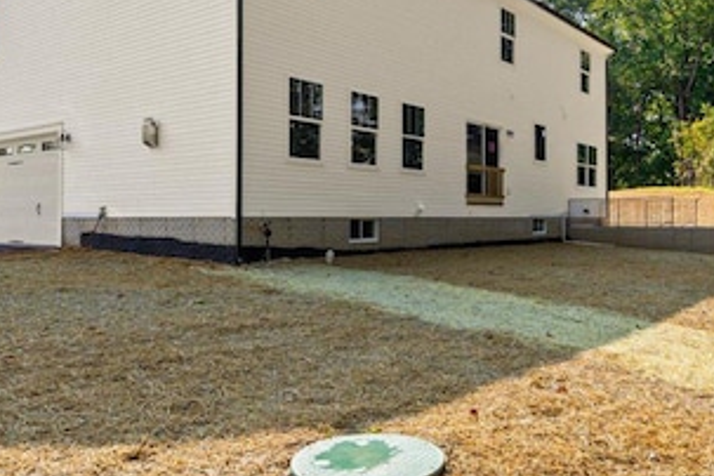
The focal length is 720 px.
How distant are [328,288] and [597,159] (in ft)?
49.4

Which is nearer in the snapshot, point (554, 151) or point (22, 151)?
point (22, 151)

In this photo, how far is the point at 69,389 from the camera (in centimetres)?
493

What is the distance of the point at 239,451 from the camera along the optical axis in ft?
12.6

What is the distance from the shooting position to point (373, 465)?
353 cm

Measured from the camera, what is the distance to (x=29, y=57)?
49.9 ft

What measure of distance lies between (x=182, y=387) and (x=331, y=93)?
822 cm

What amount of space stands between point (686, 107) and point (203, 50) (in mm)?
36057

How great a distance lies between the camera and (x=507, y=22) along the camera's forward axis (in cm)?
1717

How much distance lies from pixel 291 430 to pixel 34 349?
110 inches

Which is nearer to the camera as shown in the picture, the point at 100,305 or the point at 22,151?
the point at 100,305

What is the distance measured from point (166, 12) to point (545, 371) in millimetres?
9314

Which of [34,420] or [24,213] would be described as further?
[24,213]

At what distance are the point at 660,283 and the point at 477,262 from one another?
11.1 feet

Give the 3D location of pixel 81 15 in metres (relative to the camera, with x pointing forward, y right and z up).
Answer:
(13.77, -5.12, 4.23)

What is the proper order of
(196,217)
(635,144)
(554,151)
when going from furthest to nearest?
1. (635,144)
2. (554,151)
3. (196,217)

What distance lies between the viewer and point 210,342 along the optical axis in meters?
6.26

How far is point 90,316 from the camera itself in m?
7.26

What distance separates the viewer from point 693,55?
129 feet

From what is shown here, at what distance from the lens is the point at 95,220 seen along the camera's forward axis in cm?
1344

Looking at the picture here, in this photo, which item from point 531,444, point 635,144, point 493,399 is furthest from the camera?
point 635,144

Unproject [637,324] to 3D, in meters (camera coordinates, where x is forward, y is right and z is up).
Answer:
(7.25, 2.89, -0.87)

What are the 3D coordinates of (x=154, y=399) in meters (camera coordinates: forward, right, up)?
(4.73, -1.21, -0.96)
